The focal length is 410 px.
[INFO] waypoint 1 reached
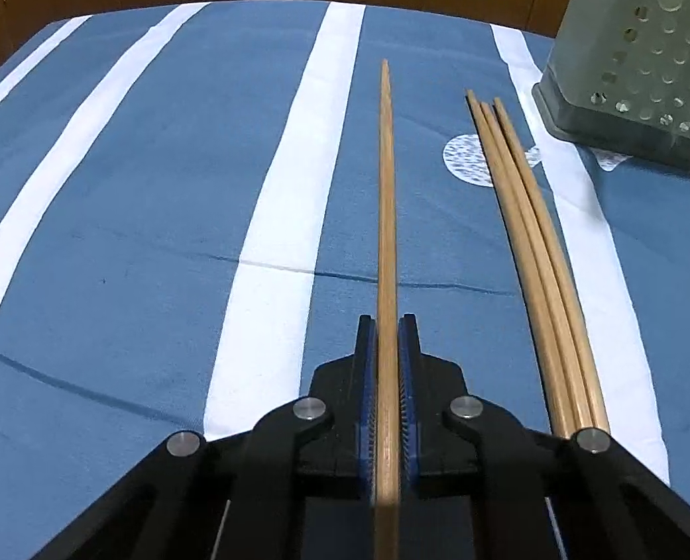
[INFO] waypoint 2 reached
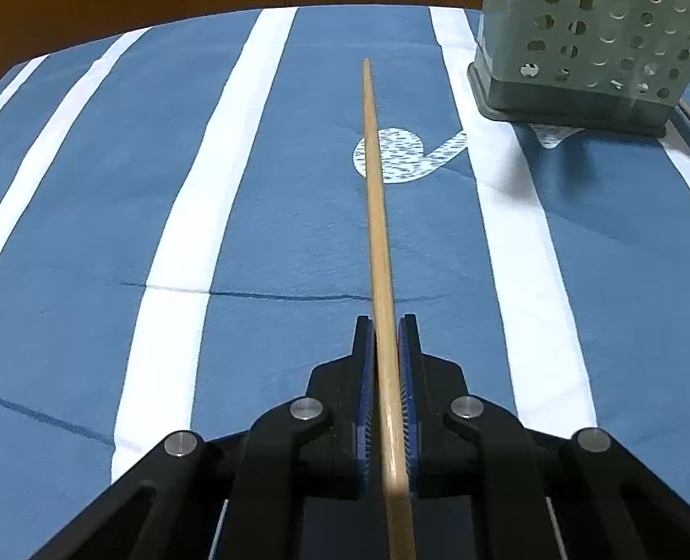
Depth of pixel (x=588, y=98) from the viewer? 6.8 in
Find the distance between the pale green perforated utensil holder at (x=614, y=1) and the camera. 4.8 in
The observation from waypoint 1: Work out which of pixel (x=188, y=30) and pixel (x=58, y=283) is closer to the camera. pixel (x=58, y=283)
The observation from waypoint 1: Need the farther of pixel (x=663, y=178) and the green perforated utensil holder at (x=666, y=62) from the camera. pixel (x=663, y=178)
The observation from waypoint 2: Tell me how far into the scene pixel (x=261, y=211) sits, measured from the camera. 6.4 in
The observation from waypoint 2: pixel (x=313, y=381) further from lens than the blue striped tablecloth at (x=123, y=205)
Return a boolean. false
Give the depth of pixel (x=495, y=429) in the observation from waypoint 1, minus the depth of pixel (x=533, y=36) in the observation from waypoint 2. -3.0 in
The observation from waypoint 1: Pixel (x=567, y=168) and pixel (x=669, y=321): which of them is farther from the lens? pixel (x=567, y=168)
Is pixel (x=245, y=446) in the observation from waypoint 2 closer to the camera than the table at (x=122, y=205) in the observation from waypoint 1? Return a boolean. true
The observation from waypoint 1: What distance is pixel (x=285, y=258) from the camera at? 5.8 in
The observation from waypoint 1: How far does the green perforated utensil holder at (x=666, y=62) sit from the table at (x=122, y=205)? 10.9 in
